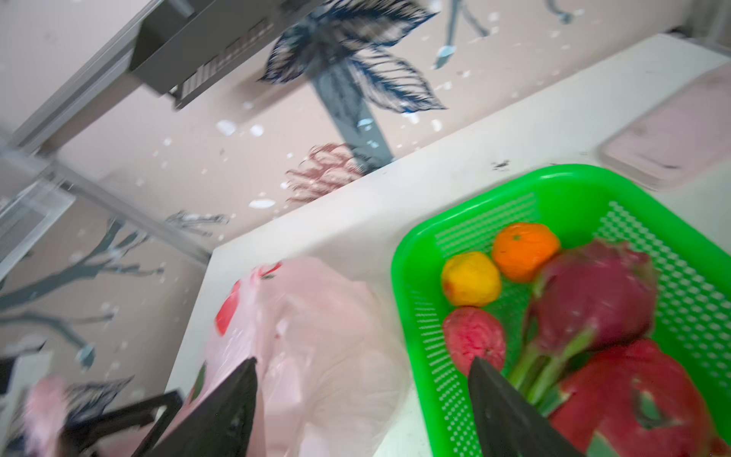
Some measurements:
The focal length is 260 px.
The red dragon fruit at x=595, y=288 is located 24.9 cm from the end effector's fingertips.
